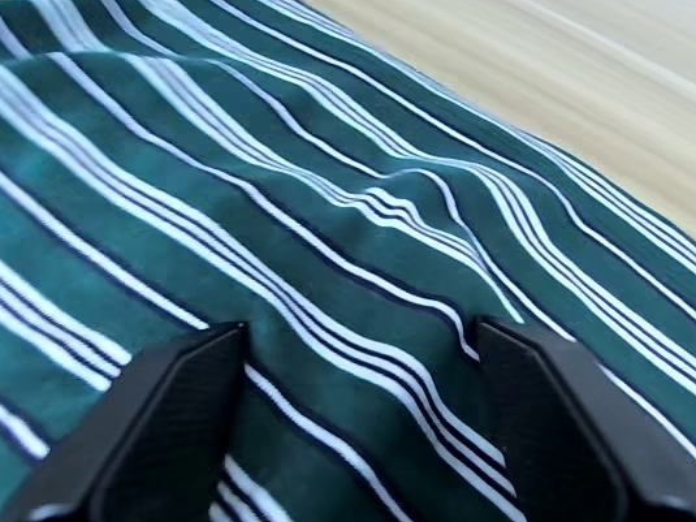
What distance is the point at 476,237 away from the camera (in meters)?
0.111

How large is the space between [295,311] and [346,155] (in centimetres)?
5.7

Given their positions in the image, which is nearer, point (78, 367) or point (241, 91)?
point (78, 367)

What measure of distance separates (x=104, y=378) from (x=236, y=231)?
43 mm

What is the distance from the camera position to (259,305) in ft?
0.308

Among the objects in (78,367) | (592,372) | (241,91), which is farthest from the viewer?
(241,91)

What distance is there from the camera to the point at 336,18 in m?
0.175

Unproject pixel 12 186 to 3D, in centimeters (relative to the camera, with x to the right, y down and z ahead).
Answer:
(-8.2, -1.8, 10.3)

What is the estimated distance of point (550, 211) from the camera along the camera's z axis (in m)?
0.124

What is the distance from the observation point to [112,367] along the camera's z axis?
8.6cm

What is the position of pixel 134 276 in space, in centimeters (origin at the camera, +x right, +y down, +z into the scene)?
(-4.9, 0.4, 9.6)

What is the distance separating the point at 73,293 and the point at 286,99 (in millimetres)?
86

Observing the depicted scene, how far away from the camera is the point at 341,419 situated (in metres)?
0.081

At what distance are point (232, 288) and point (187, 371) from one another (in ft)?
0.090

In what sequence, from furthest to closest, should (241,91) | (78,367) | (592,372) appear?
(241,91) > (78,367) > (592,372)

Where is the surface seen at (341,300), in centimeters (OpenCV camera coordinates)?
(-0.2, 1.0, 9.6)

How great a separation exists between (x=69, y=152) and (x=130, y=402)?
79 mm

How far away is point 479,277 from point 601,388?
0.149 feet

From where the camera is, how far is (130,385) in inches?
2.61

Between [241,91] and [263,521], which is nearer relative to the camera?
[263,521]

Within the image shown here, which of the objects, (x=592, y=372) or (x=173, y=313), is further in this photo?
(x=173, y=313)

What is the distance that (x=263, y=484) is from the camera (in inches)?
3.05

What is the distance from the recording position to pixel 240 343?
0.294ft
